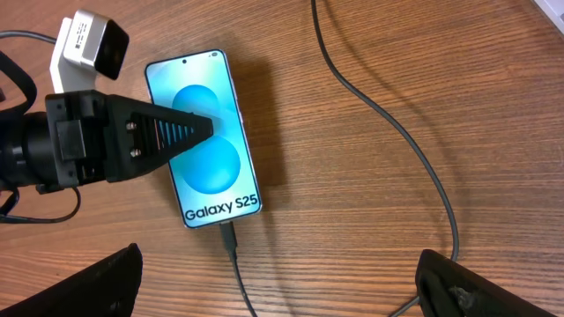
right shift needed to reach the phone @ (189, 79)? (yes/no)
no
how far is the phone @ (189, 79) in front of gripper along the direction its pointing
No need to be exact. Spell it out.
seventeen centimetres
To aim straight at the phone @ (189, 79), how far up or down in the gripper's own frame should the gripper travel? No need to be exact. Spell it out.
up by three centimetres
